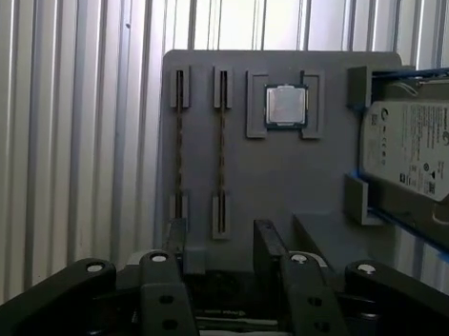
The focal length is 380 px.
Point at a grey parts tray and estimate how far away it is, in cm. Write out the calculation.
Location: (278, 175)
Edges: (161, 161), (356, 162)
Apparent size = √((356 − 161)² + (162 − 161)²) = 195 px
True size ≈ 17.0 cm
Distance from the camera = focal length × true size / apparent size = 380 × 17.0 / 195 = 33.1 cm
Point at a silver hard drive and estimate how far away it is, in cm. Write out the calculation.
Location: (428, 137)
Edges: (428, 79), (428, 239)
Apparent size = 239 − 79 = 160 px
True size ≈ 9.8 cm
Distance from the camera = focal length × true size / apparent size = 380 × 9.8 / 160 = 23.3 cm
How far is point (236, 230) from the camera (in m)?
0.333
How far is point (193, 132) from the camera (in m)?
0.329
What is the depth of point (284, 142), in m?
0.328
